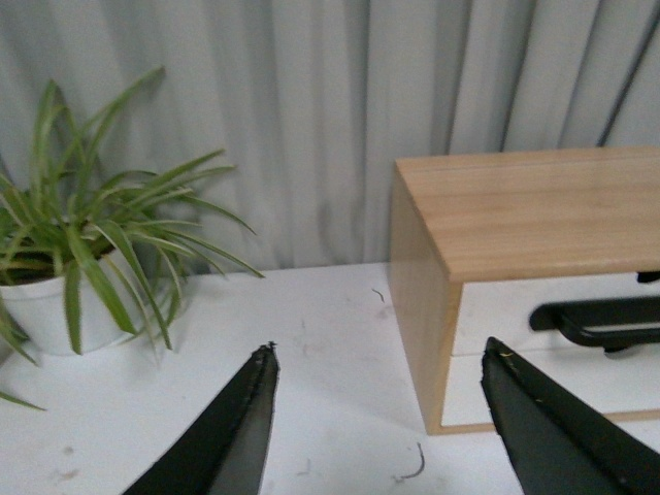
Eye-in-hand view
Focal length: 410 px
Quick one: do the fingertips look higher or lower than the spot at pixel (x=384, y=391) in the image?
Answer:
The fingertips are higher in the image.
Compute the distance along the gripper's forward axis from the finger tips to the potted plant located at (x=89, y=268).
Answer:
306 millimetres in the pointing direction.
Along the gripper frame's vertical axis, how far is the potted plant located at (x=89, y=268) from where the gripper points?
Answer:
Go 171 millimetres down.
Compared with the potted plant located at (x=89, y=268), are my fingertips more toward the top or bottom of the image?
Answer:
The fingertips are closer to the bottom edge than the potted plant located at (x=89, y=268).
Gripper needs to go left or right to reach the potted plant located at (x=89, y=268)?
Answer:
It's left for the potted plant located at (x=89, y=268).
